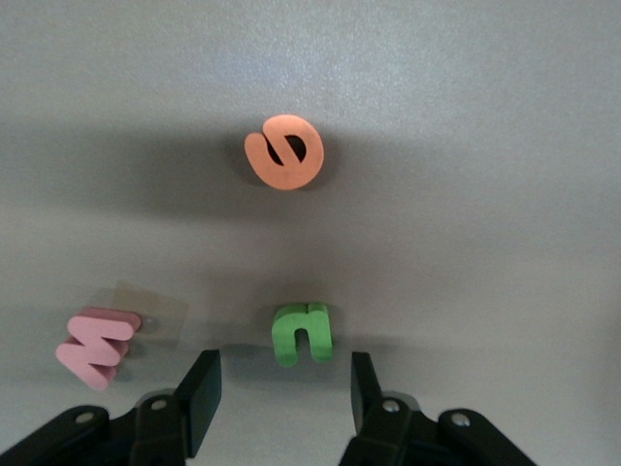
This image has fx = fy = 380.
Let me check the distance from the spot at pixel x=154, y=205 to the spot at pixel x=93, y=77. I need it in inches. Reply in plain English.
Measured in 3D, the distance from the spot at pixel x=154, y=205 to the spot at pixel x=93, y=77 is 2in.
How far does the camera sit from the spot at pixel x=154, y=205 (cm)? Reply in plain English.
In this image, the depth of the spot at pixel x=154, y=205 is roughly 14cm.
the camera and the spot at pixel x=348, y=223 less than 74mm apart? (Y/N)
N
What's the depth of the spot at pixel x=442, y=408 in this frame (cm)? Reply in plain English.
The distance from the camera to the spot at pixel x=442, y=408 is 17cm.
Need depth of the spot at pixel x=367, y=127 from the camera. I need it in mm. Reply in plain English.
In this image, the depth of the spot at pixel x=367, y=127 is roughly 135mm.
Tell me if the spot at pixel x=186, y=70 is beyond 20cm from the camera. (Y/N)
N
